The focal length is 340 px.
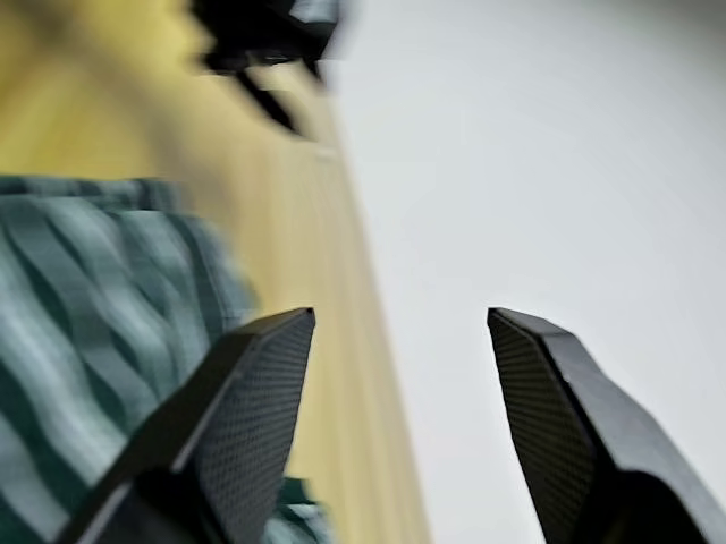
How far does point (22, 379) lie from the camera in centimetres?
14.6

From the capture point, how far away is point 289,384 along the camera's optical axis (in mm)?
86

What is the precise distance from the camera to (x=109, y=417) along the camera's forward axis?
17.1cm

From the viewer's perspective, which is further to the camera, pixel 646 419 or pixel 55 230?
pixel 55 230

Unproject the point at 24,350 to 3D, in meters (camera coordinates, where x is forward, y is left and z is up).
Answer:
(0.151, 0.152, -0.026)

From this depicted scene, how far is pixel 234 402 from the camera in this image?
6.2 centimetres

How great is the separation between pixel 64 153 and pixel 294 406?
0.803ft

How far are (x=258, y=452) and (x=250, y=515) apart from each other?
0.011 m

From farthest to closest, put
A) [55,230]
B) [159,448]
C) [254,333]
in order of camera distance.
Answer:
1. [55,230]
2. [254,333]
3. [159,448]

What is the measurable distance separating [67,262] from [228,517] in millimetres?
183

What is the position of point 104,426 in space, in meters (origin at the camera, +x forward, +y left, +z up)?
(0.168, 0.128, -0.066)

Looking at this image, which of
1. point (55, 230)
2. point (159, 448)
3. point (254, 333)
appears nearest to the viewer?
point (159, 448)

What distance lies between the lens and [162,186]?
25.7cm

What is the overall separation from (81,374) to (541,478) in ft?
0.657

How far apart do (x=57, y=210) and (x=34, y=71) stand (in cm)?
12.1

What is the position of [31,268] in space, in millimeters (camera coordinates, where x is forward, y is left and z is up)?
(164, 161, 11)

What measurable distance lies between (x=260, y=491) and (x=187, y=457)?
0.026 m

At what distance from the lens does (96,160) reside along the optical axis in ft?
0.771

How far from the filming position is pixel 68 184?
0.197m

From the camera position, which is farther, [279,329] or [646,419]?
[279,329]

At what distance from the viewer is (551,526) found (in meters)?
0.066

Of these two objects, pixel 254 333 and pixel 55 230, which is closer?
pixel 254 333

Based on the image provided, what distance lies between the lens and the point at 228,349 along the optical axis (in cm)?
6.9
